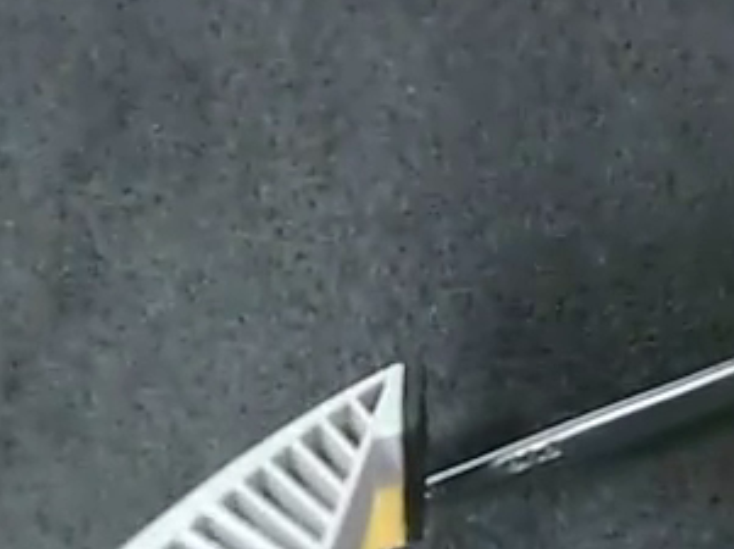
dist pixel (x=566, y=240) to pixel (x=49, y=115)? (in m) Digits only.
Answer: 0.06
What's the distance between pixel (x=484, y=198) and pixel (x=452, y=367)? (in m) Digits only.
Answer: 0.02
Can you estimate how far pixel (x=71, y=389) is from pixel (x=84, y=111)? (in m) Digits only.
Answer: 0.04
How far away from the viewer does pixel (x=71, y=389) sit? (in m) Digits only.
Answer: 0.15
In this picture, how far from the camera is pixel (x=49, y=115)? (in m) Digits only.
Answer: 0.14
